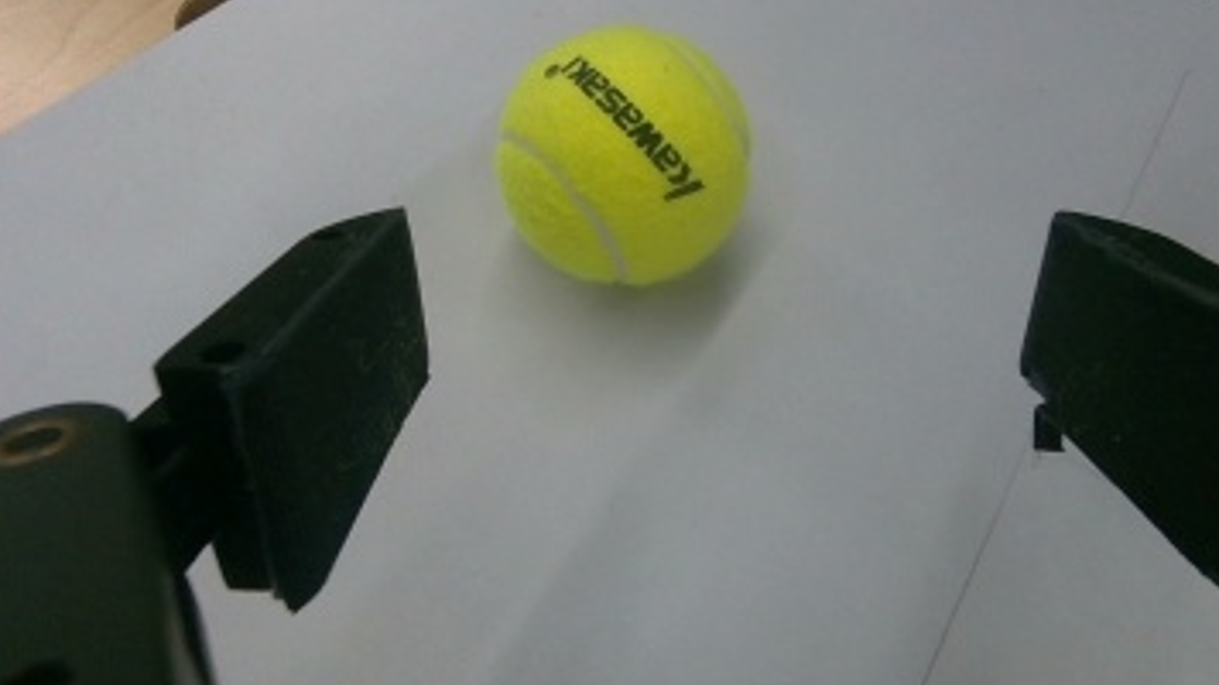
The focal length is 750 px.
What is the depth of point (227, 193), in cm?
21.9
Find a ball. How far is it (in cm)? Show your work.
Location: (621, 155)
Endpoints: (494, 157), (748, 157)
Span in pixels = 748 − 494 = 254 px
Real span ≈ 6.2 cm
Distance = focal length × real span / span in pixels = 750 × 6.2 / 254 = 18.3 cm
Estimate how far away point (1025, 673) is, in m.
0.17
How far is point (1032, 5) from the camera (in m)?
0.31
